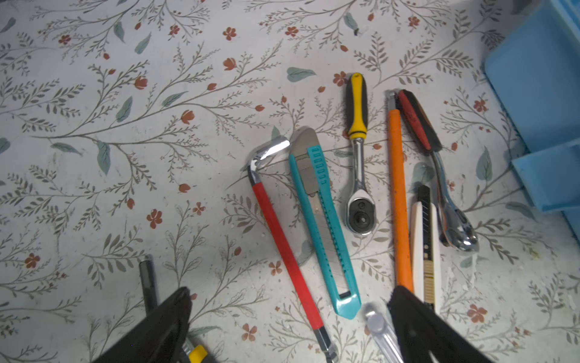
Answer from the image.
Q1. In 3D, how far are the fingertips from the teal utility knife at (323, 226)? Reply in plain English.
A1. Distance is 10.3 centimetres.

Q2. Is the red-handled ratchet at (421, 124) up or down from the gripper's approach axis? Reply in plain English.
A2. Shift up.

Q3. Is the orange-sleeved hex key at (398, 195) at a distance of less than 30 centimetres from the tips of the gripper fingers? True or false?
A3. true

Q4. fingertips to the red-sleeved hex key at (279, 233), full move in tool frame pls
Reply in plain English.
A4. It's 0.8 centimetres left, 3.4 centimetres down and 8.4 centimetres forward in the gripper's frame.

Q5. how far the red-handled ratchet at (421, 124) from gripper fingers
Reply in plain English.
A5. Something like 18.0 centimetres.

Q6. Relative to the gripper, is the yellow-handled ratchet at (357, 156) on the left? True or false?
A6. false

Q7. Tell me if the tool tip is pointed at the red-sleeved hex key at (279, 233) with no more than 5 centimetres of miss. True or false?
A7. true

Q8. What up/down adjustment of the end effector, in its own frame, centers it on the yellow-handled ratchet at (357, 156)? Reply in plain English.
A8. 2.1 centimetres up.

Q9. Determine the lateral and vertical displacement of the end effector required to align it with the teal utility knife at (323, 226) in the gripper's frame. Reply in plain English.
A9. To line the gripper up with the teal utility knife at (323, 226) in its own frame, it should move 3.2 centimetres right and 3.3 centimetres down.

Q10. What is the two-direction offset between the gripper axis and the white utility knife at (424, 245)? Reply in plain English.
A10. To line the gripper up with the white utility knife at (424, 245) in its own frame, it should move 11.8 centimetres right and 3.7 centimetres down.

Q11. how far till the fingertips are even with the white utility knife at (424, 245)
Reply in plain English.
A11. Close to 7.2 centimetres.

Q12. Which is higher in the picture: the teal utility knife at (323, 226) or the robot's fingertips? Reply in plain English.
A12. The teal utility knife at (323, 226) is higher in the picture.

